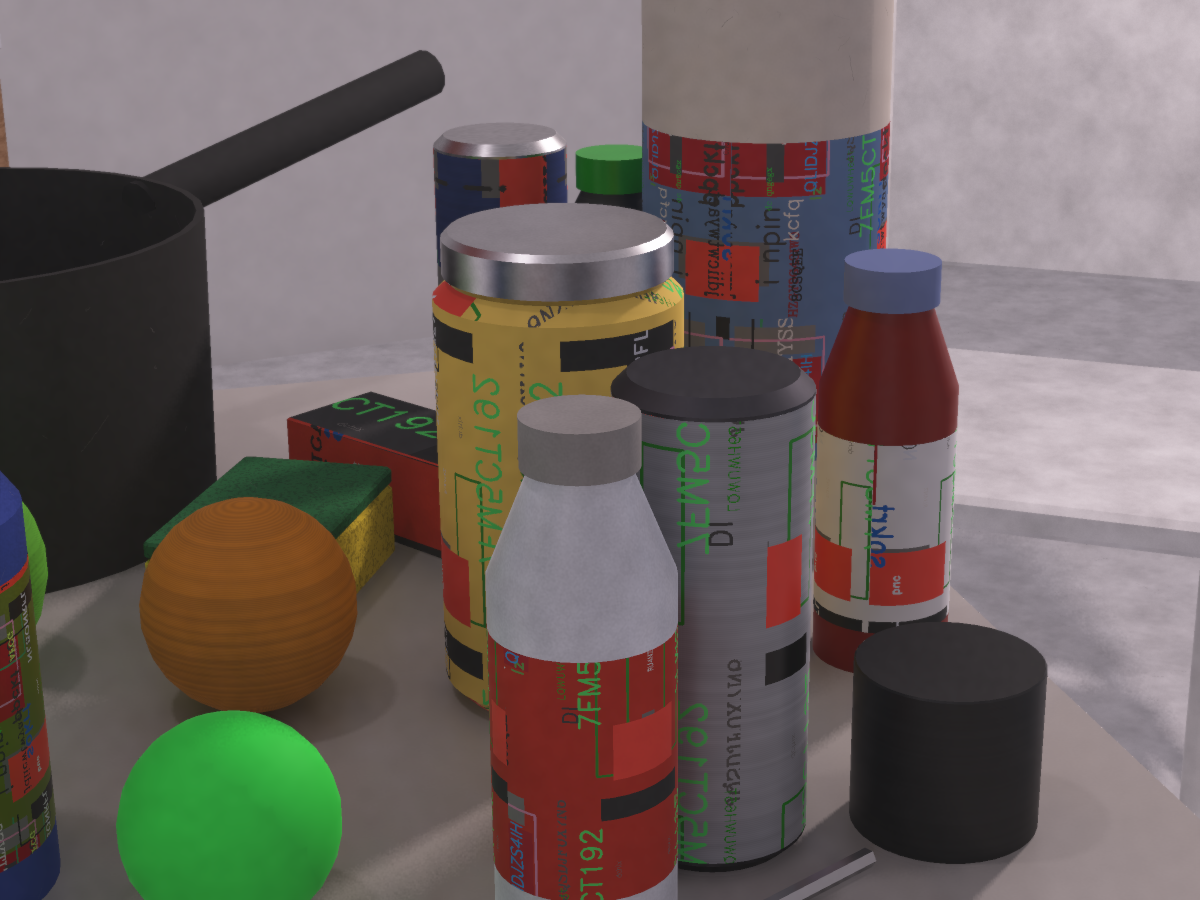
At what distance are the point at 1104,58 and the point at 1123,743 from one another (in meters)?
0.770

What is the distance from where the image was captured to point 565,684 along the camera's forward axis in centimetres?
51.5

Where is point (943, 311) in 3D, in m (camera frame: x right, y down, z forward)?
(0.633, -0.255, 3.960)

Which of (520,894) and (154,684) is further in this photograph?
(154,684)

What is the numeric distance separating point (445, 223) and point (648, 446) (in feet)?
1.088

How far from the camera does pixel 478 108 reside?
3.746 meters

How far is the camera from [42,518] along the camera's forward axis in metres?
0.751

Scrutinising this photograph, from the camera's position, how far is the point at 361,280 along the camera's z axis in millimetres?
3753

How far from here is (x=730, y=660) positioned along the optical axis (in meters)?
0.552

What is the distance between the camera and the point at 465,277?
62.2 cm

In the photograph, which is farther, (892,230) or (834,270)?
(892,230)

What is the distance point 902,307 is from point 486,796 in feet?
0.637

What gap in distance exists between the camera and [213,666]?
638mm

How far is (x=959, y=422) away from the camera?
1.941 meters

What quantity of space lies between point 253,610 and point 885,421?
200mm

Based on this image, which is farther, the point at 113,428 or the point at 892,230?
the point at 892,230

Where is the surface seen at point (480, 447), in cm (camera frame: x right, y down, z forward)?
(-3.5, -0.1, 63.1)

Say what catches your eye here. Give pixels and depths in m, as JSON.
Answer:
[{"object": "bottle", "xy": [583, 666], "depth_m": 0.513}]
